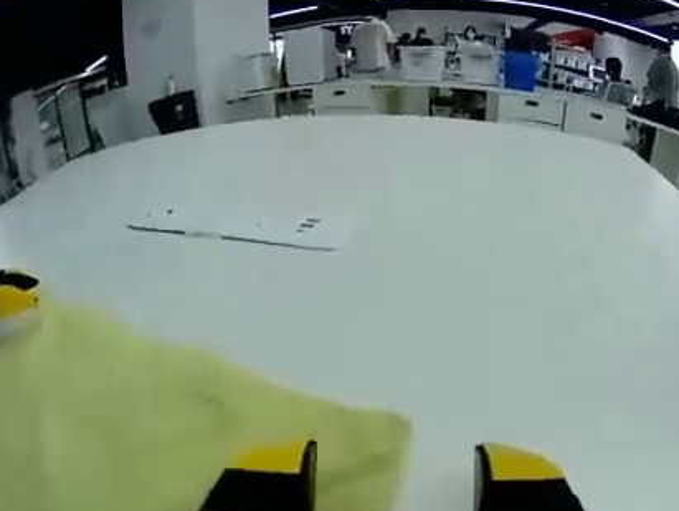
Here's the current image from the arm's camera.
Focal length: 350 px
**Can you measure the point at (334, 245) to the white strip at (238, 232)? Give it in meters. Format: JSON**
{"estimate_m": 0.10}

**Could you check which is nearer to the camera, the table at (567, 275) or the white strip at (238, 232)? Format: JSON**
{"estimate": "table"}

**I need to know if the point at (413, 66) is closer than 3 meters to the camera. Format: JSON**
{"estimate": true}

